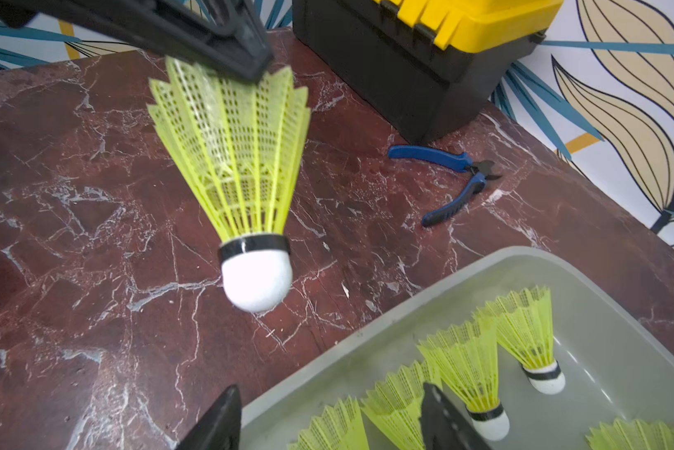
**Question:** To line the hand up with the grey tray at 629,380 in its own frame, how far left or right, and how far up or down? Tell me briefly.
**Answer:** Shift 24.9cm right and 11.3cm down.

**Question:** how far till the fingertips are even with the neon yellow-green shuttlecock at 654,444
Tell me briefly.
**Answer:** About 6.6cm, forward only.

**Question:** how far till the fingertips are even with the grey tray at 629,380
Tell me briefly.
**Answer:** About 9.8cm, forward only.

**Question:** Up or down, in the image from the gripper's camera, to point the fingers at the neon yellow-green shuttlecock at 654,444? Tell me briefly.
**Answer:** Direction: down.

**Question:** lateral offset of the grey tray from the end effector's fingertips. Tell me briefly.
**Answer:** 24.9cm right to line up with the grey tray.

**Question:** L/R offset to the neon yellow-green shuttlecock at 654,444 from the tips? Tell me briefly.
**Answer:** Looks like 24.9cm right.

